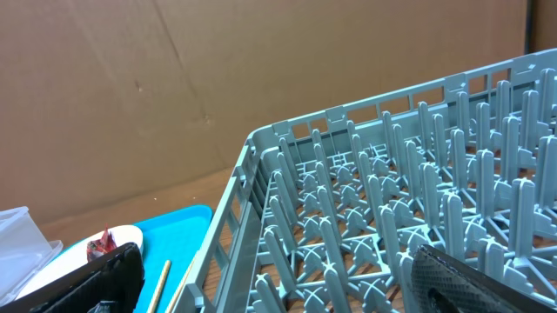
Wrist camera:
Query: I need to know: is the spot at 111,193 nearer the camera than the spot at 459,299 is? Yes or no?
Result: No
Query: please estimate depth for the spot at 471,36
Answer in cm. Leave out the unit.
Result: 54.1
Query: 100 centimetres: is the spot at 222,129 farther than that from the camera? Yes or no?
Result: No
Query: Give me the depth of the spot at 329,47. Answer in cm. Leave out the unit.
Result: 54.4
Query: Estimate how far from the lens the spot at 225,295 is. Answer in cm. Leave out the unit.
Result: 25.6
